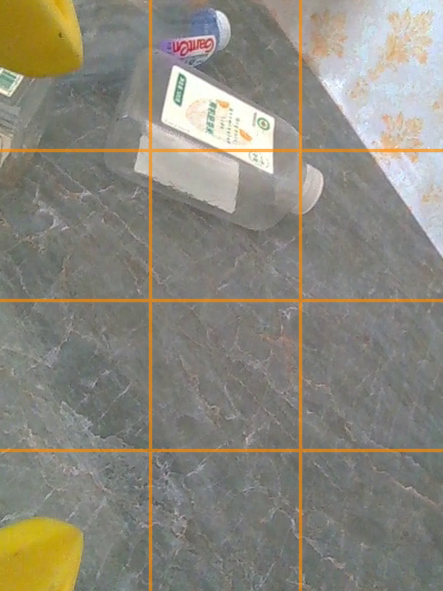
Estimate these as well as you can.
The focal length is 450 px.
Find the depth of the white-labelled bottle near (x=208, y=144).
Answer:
Approx. 297 millimetres
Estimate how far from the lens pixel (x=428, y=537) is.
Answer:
Approx. 322 millimetres
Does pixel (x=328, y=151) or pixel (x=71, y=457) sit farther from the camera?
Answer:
Pixel (x=328, y=151)
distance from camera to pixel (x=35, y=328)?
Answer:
Approx. 249 millimetres
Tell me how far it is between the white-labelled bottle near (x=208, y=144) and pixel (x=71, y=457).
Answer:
Approx. 208 millimetres
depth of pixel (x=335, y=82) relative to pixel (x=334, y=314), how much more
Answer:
Approx. 139 millimetres
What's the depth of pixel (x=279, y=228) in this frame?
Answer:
Approx. 378 millimetres
